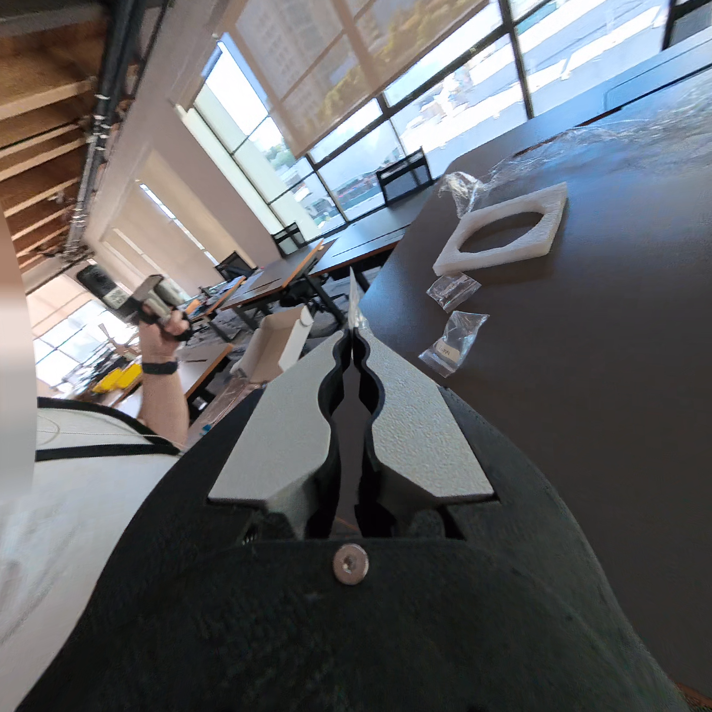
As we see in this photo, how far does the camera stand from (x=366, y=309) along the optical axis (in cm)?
39.6

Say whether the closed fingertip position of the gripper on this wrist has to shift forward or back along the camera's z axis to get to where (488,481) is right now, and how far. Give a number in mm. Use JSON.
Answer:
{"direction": "back", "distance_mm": 86}

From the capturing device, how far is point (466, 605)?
0.045 metres

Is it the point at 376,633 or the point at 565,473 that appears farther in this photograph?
the point at 565,473

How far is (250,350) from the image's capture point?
1440 mm

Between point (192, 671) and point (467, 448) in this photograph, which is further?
point (467, 448)

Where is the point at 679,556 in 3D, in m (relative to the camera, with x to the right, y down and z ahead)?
(0.123, 0.076, 0.113)

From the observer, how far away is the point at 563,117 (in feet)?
1.588

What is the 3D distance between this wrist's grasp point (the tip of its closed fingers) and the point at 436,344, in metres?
0.131

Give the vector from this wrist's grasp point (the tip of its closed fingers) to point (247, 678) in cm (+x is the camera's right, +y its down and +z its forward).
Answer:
(-1.3, 5.5, -11.4)

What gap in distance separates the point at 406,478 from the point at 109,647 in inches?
2.14

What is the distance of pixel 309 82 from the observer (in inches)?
129.17

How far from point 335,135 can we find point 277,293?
2.343 metres

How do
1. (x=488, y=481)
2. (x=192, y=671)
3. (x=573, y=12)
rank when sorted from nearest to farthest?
(x=192, y=671)
(x=488, y=481)
(x=573, y=12)

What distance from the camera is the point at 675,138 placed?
28.2 cm

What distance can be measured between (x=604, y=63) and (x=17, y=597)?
13.088 ft

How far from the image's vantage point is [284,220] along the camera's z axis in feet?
16.335

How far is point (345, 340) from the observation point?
0.123 m

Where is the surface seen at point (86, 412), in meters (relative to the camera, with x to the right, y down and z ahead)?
(-0.382, 0.081, 0.423)

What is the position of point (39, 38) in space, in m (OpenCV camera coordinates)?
(-3.039, -3.043, 2.865)

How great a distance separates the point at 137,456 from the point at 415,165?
2412 millimetres

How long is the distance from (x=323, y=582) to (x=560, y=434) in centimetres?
16.6

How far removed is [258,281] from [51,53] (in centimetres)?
306.5

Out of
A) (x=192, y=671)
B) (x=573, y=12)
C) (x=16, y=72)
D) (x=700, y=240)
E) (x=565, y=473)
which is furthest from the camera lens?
(x=16, y=72)

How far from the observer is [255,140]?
13.579 ft

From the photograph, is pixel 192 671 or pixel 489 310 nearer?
pixel 192 671

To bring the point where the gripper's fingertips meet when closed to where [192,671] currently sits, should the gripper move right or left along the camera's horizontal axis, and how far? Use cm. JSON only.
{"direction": "left", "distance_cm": 2.0}
